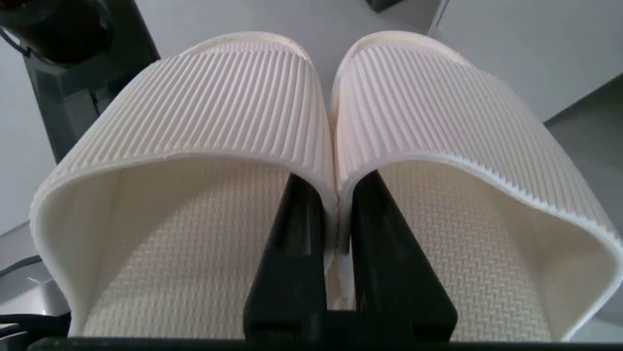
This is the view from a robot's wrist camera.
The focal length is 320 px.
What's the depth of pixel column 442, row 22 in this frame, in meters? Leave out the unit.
0.526
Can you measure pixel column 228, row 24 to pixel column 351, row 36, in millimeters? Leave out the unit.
333
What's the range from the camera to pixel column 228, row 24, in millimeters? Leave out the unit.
854
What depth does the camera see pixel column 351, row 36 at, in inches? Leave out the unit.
32.2
